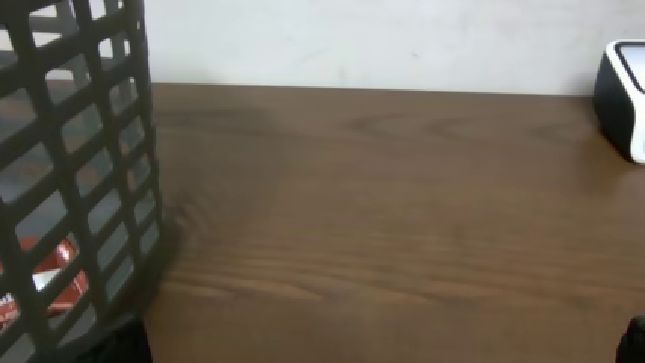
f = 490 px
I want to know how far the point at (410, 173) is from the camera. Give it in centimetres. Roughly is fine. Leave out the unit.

45

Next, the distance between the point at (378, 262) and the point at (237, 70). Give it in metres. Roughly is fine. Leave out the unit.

0.36

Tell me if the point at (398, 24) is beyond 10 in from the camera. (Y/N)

Y

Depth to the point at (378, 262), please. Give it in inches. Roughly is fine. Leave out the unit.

14

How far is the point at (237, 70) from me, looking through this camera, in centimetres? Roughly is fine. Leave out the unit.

62

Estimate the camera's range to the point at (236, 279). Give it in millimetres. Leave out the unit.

346

